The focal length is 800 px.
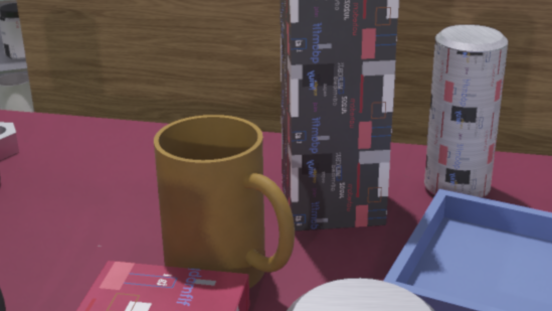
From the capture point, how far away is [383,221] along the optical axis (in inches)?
24.07

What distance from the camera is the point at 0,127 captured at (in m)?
0.737

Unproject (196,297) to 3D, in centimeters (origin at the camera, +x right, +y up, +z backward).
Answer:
(-4.9, -8.7, -49.4)

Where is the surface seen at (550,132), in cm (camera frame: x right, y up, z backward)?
(34.0, 2.9, -99.1)

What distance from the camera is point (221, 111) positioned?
1078 mm

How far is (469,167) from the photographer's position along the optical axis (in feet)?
2.042

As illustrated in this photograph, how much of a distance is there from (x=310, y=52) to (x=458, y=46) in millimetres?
118

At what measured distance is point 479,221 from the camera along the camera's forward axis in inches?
23.87

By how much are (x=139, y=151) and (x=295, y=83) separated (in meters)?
0.231

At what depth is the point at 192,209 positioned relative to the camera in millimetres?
506

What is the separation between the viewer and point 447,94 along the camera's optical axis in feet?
1.976

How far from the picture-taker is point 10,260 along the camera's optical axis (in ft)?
1.896

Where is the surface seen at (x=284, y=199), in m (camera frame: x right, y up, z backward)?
(0.005, -0.027, -0.493)

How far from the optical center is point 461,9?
3.106 feet
